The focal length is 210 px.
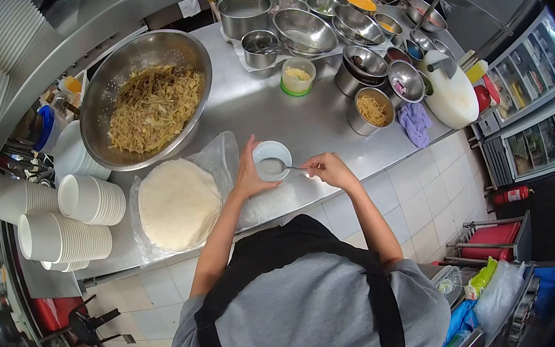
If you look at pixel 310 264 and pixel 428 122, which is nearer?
pixel 310 264

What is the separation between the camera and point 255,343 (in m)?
0.161

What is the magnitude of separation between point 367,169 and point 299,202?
22.8 centimetres

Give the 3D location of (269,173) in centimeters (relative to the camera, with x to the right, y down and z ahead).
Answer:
(-2.1, 0.0, 52.6)

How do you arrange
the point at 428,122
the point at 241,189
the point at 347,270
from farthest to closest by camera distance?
the point at 428,122 > the point at 241,189 > the point at 347,270

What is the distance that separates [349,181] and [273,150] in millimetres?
219

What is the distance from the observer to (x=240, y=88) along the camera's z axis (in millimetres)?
639

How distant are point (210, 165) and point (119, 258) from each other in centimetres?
46.1

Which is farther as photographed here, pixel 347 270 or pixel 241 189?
pixel 241 189

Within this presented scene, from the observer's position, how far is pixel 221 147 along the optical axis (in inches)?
21.07

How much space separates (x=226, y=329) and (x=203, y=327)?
0.038 m

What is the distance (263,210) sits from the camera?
55.7cm

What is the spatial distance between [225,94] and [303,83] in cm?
25.6

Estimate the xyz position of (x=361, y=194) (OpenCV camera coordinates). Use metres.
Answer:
(0.168, 0.042, 0.397)

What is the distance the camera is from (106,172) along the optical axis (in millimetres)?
513

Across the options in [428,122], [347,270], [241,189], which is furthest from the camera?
[428,122]

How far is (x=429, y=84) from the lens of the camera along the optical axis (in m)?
0.609

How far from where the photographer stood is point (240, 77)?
645 millimetres

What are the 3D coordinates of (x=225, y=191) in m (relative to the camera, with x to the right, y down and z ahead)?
(-0.139, 0.049, 0.550)

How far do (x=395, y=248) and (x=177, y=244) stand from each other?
54.5 cm

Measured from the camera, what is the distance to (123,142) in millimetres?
423

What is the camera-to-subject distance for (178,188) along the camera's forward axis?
539mm
